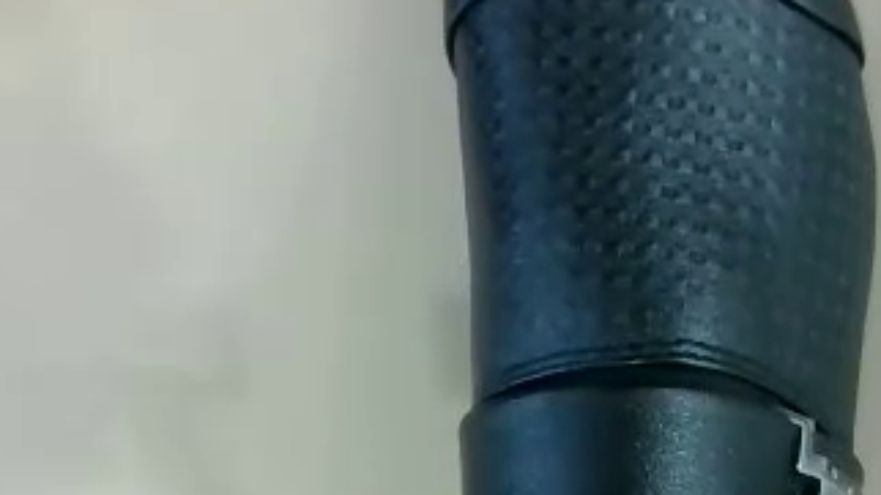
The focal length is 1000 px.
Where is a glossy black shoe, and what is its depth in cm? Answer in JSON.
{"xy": [649, 12], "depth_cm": 16.9}
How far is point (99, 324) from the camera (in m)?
0.285
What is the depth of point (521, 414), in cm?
17.0
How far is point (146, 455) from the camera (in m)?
0.299
